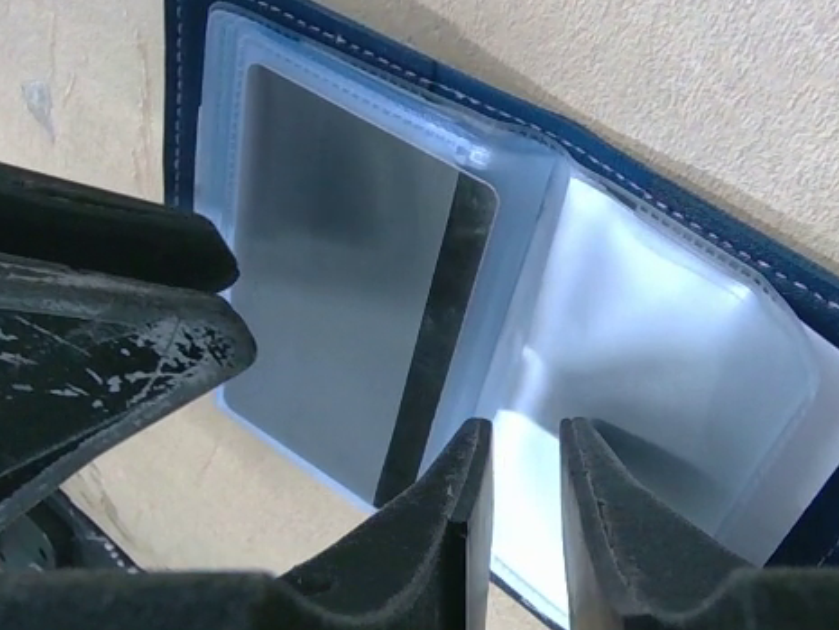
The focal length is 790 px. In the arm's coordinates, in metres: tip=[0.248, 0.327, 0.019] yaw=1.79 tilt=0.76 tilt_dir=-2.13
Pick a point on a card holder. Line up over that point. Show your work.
Card holder: pixel (489, 277)
Spot straight below the gripper: (535, 426)
Gap right in the image ≈ -0.004 m
Gap up in the image ≈ 0.032 m
Image right, in the arm's axes = (cos(yaw), sin(yaw)) = (cos(1.79), sin(1.79)) = (-0.217, 0.976)
Image up, in the arm's axes = (-sin(yaw), cos(yaw)) = (-0.976, -0.217)
Move = gap right × image right + gap up × image up = -0.004 × (-0.217, 0.976) + 0.032 × (-0.976, -0.217) = (-0.030, -0.011) m
Target = tip + move = (0.248, 0.327) + (-0.030, -0.011) = (0.218, 0.316) m
Length of the move = √((-0.030)² + (-0.011)²) = 0.032 m
Lined up before moving (within 0.02 m)? 0.032 ≥ 0.02, so no
